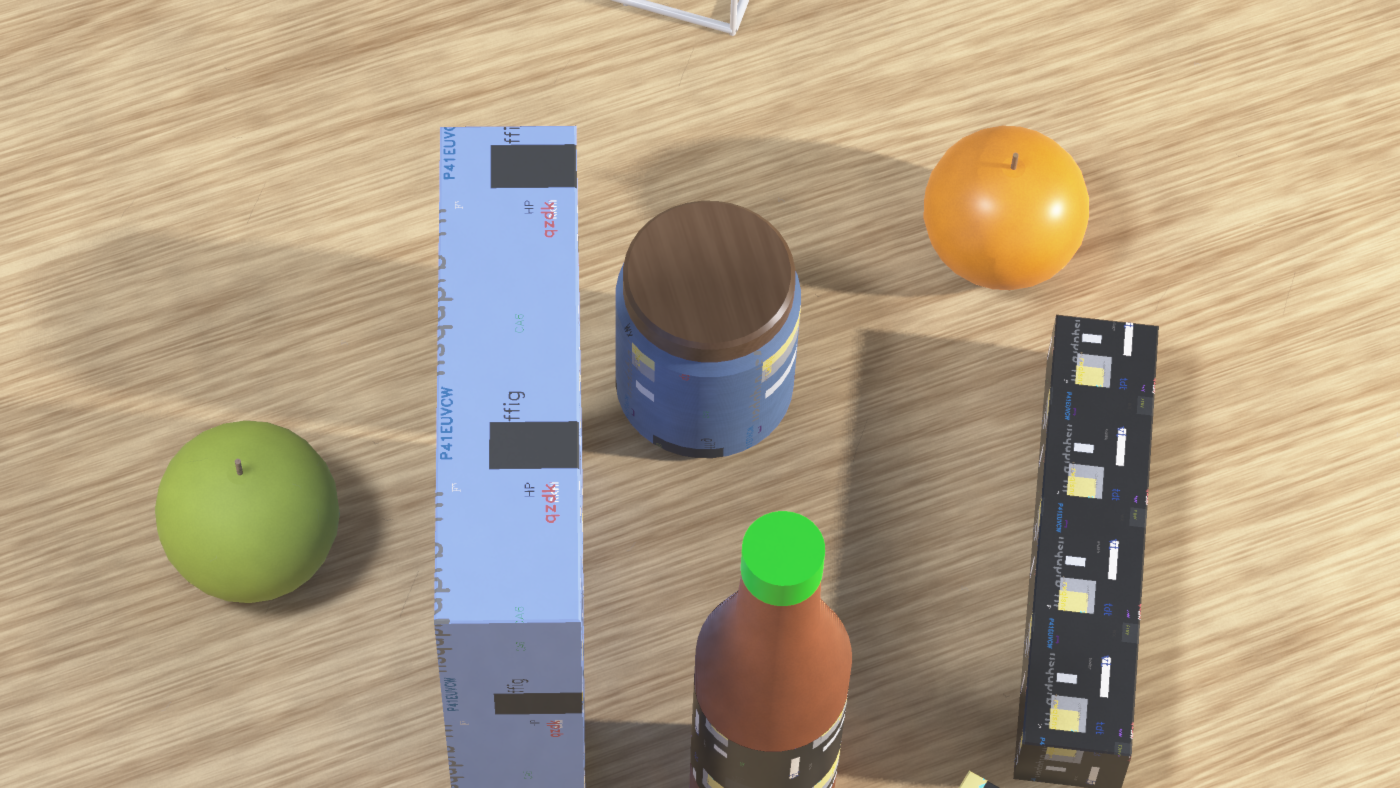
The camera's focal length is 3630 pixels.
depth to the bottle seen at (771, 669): 1.35 m
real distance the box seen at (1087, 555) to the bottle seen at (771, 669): 0.22 m
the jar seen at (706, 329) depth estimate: 1.50 m
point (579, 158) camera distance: 1.66 m
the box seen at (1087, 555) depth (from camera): 1.52 m
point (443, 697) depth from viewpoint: 1.30 m
